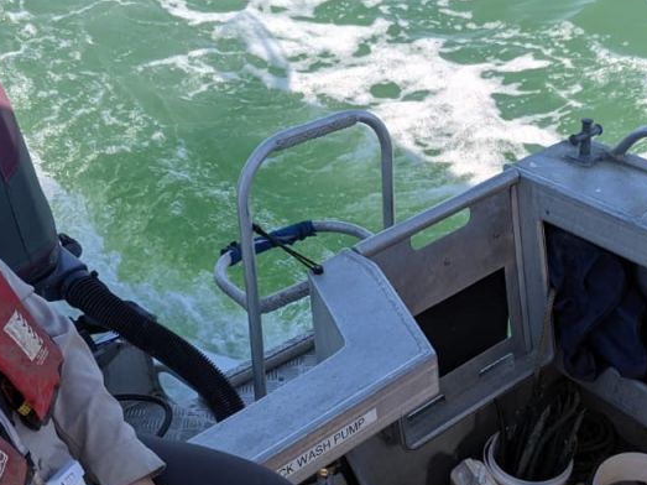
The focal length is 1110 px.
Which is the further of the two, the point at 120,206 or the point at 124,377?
the point at 120,206

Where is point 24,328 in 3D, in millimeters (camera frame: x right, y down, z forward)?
(-500, 147, 1914)

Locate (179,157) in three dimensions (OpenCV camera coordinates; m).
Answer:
(-0.79, -0.47, 6.36)

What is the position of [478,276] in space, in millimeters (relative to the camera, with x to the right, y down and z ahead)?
(399, 88, 2844)

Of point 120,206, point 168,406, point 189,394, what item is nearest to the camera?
point 168,406

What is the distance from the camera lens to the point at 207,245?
5.58 meters

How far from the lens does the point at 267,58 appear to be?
24.1ft

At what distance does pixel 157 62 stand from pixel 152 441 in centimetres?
536

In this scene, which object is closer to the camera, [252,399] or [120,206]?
[252,399]

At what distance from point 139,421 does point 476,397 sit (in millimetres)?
877

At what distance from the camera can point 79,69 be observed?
7073mm

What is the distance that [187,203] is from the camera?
19.5ft

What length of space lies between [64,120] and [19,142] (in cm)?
346

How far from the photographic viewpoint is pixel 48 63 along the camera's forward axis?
709cm

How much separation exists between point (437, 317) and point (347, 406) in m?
0.82

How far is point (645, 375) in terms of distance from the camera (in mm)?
2838

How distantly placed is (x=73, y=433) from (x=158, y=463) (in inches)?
6.6

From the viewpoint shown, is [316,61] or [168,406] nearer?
[168,406]

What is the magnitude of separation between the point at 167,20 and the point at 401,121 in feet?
6.31

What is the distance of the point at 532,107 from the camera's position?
687cm

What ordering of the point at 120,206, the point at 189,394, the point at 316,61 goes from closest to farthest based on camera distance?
the point at 189,394 → the point at 120,206 → the point at 316,61

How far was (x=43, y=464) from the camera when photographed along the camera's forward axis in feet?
6.25

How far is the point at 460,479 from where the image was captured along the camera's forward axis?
9.14 ft
